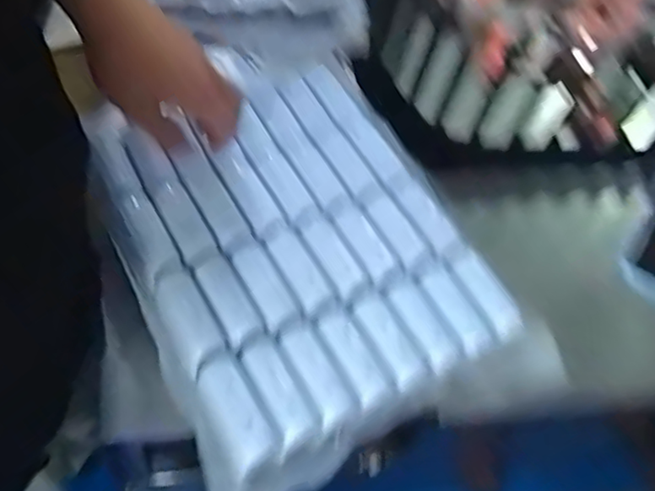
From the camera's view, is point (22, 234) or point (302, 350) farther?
point (22, 234)

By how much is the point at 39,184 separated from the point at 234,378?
0.275m

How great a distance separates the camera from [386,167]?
0.575 metres

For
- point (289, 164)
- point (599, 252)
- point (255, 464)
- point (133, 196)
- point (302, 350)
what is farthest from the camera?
point (599, 252)

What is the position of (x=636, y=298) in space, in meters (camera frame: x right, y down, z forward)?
(0.316, 0.055, 0.668)

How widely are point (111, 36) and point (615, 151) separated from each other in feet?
1.843

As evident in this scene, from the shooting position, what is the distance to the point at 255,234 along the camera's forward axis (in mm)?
513

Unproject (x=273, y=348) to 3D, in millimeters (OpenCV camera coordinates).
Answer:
(-40, 76, 454)

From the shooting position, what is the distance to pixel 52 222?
55.3 cm

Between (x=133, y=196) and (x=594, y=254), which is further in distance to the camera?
(x=594, y=254)

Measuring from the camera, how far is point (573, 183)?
70.8cm

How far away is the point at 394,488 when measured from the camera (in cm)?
129.1

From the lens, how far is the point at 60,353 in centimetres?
53.8

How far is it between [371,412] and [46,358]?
29.6 centimetres

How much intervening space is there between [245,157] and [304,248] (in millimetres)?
111

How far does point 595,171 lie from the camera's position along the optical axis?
0.715 m

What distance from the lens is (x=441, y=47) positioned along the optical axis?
68.4 cm

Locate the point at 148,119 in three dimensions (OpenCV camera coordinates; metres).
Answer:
(-0.130, -0.091, 0.443)

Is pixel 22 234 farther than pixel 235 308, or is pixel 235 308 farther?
pixel 22 234

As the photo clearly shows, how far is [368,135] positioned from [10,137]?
12.85 inches

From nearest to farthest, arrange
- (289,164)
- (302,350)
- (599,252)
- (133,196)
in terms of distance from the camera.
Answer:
(302,350), (133,196), (289,164), (599,252)

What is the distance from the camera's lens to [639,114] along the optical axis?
737 mm

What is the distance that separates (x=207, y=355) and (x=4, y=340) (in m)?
0.206
